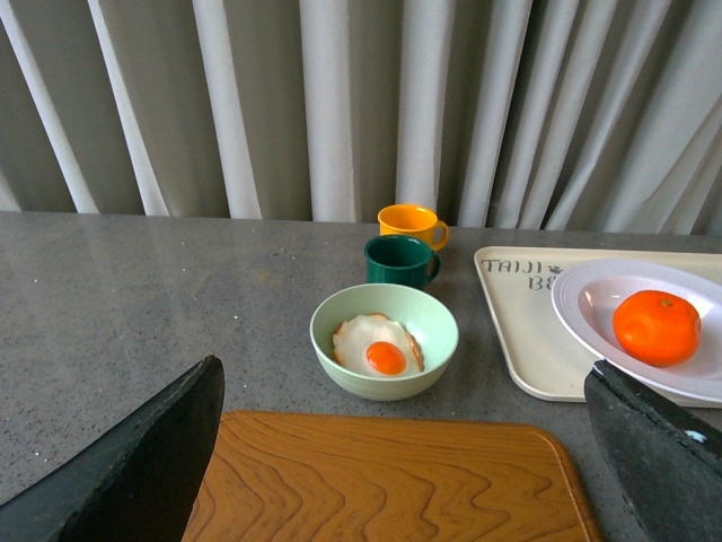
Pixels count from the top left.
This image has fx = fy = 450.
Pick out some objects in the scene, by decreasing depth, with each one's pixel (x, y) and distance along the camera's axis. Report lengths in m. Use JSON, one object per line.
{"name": "yellow mug", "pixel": [415, 220], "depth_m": 0.600}
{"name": "gray curtain", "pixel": [553, 114], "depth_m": 0.577}
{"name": "green mug", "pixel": [405, 260], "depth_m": 0.510}
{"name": "white plate", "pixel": [584, 296], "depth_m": 0.505}
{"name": "cream tray", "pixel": [543, 358], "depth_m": 0.437}
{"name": "light green bowl", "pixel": [433, 325], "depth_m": 0.420}
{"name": "fried egg", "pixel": [373, 344], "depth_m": 0.411}
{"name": "orange fruit", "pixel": [656, 328], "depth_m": 0.404}
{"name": "brown wooden board", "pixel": [269, 475], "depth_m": 0.315}

